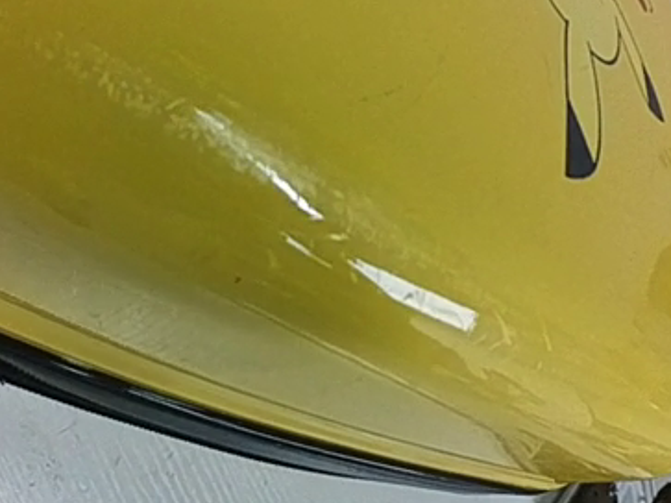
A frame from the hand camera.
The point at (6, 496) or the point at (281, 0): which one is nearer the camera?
point at (281, 0)
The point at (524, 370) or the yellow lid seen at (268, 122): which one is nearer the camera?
yellow lid seen at (268, 122)
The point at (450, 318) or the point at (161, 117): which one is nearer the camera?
point at (161, 117)
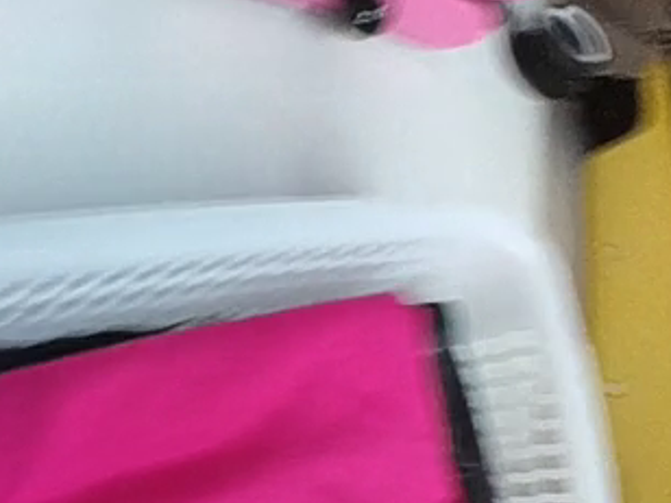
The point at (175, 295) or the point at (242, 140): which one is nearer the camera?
point at (175, 295)
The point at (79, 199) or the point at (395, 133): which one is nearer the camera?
point at (79, 199)
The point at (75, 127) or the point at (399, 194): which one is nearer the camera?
point at (75, 127)
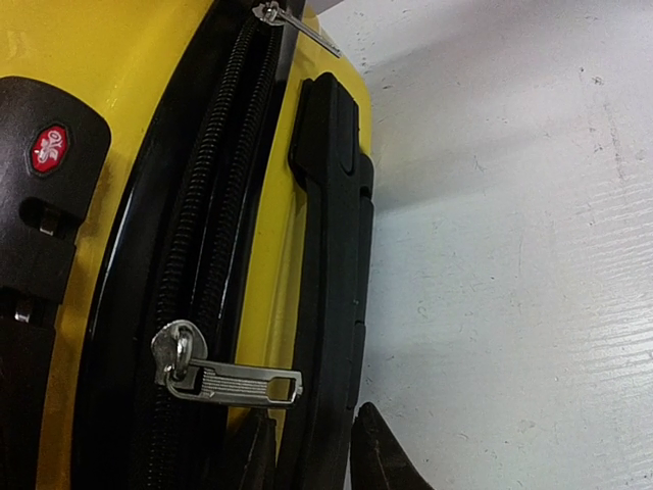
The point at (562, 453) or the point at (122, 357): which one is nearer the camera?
point at (122, 357)
